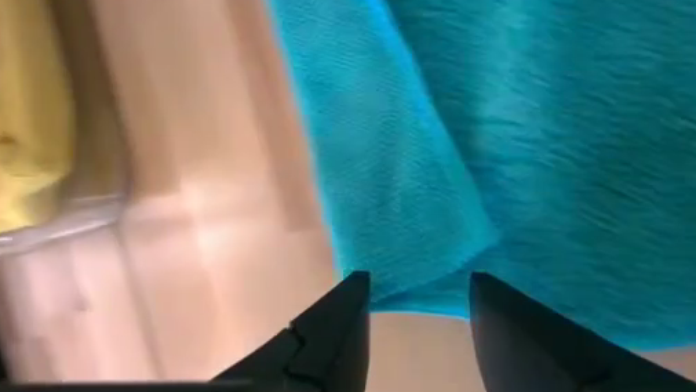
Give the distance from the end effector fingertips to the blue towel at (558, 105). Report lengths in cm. 5.4 centimetres
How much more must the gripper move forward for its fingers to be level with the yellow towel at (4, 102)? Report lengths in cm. 5.5 centimetres
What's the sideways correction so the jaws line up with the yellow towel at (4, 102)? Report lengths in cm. 13.6 centimetres left
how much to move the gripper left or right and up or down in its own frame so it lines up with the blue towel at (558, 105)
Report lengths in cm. 3.2 centimetres right, 4.3 centimetres up
